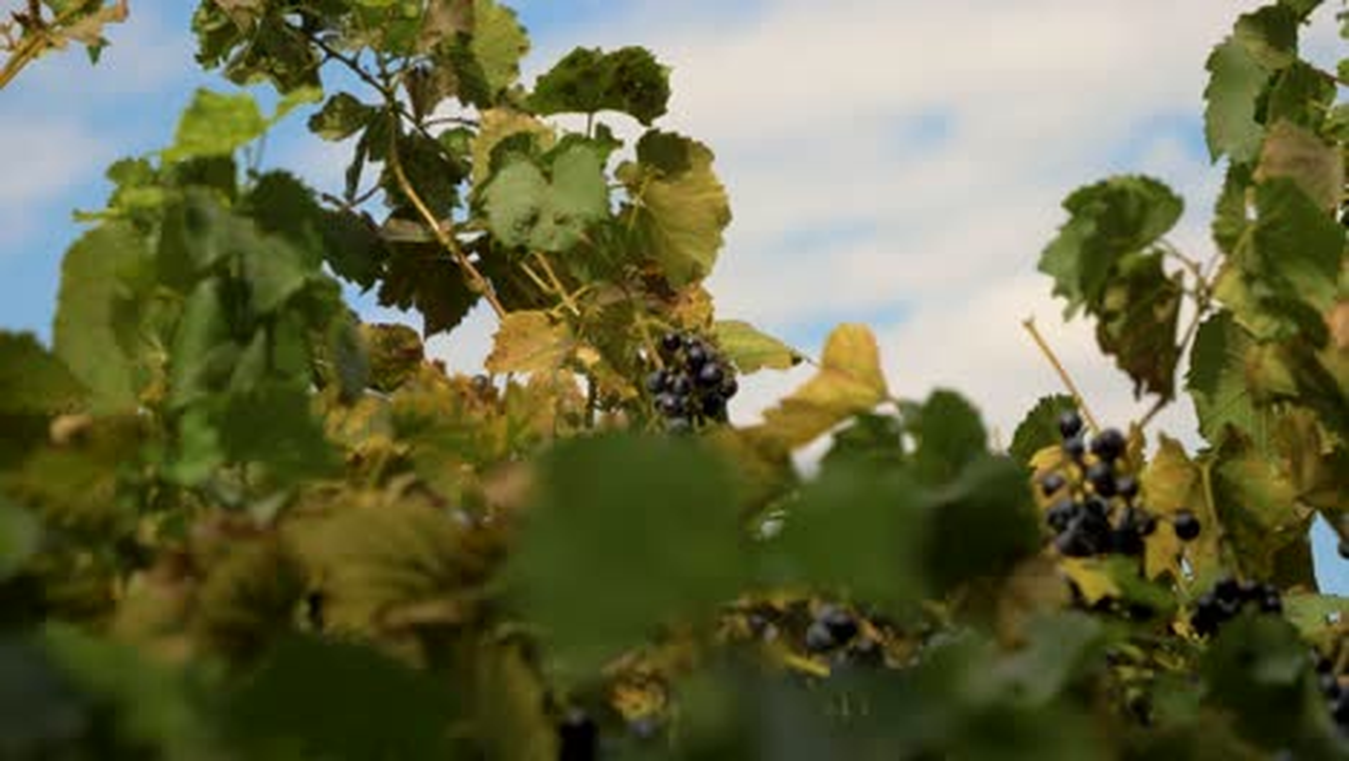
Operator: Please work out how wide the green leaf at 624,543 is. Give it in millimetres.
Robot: Probably around 106 mm.
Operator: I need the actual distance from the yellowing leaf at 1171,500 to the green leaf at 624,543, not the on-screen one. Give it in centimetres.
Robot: 92 cm
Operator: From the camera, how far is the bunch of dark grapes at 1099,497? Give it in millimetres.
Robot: I'd estimate 2115 mm.
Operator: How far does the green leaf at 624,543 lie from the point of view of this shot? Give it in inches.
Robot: Looks like 55 in.
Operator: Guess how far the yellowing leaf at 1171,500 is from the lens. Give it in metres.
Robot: Roughly 2.24 m from the viewpoint.
